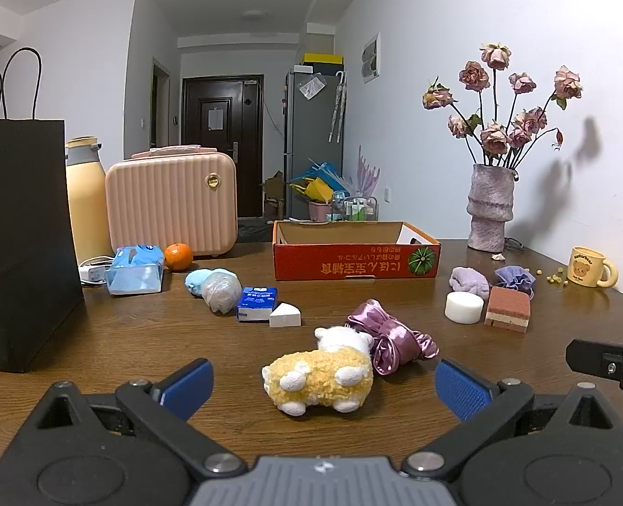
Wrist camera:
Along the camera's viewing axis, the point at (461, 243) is 94.2 centimeters out.
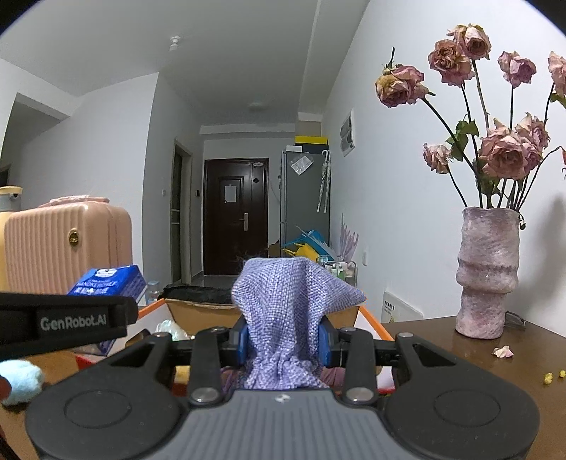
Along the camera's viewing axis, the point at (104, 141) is 223.1 centimeters out.
